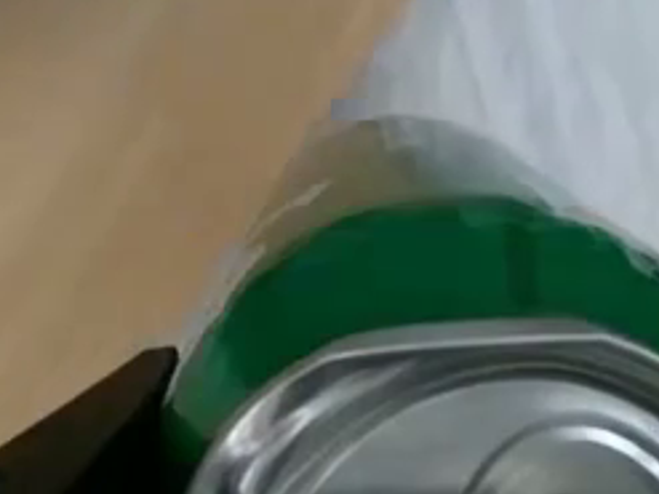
Could you tell me how far apart point (401, 300) and point (60, 38) really are?
Answer: Around 16.5 cm.
Please tell me the depth of point (57, 396) as seen from the camera.
Answer: Around 22.6 cm.
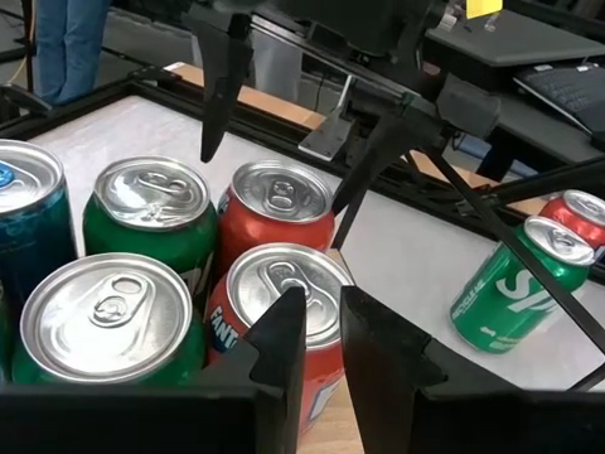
Could you tell me how far apart point (518, 382) and point (116, 410) really are?
Answer: Around 41.0 cm.
Please tell me the depth of point (119, 346) as seen from the camera.
Answer: Around 12.6 cm.
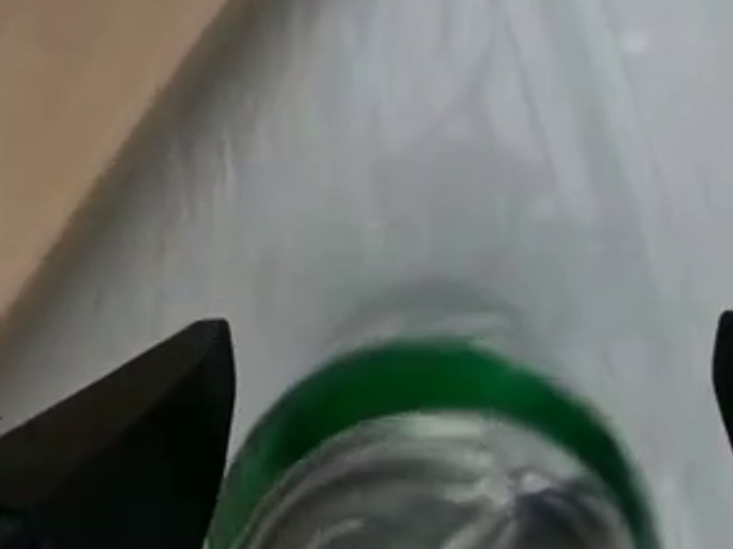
Could you tell me how far apart point (550, 60) and point (45, 28) really are?
Answer: Around 12.5 cm.
Please tell me the depth of point (224, 416) as seen from the camera.
Answer: Around 9.9 cm.
